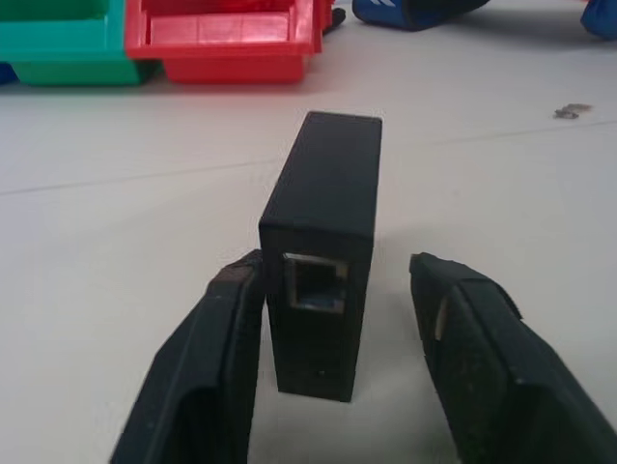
Input: Distance of the point at [111, 410] relative to the small black box seen at [323, 246]?
A. 25.4 centimeters
B. 13.2 centimeters
C. 48.7 centimeters
D. 6.9 centimeters
Output: D. 6.9 centimeters
Input: From where the camera stands, is the point at [213, 181] or the point at [111, 410] closer?
A. the point at [213, 181]
B. the point at [111, 410]
Output: B. the point at [111, 410]
Input: Depth of the small black box seen at [323, 246] from the viewer?
A. 32.0 centimeters
B. 3.7 centimeters
C. 15.5 centimeters
D. 7.5 centimeters
Output: D. 7.5 centimeters
Input: which is deeper the point at [229, 304] or the point at [373, 377]
A. the point at [229, 304]
B. the point at [373, 377]
Output: B. the point at [373, 377]
Input: Distance of the point at [184, 330] from the lens?
A. 6.9 centimeters
B. 13.1 centimeters
Output: A. 6.9 centimeters
Input: Depth reading at the point at [391, 386]?
A. 32.4 centimeters
B. 9.3 centimeters
C. 60.5 centimeters
D. 17.4 centimeters
Output: B. 9.3 centimeters
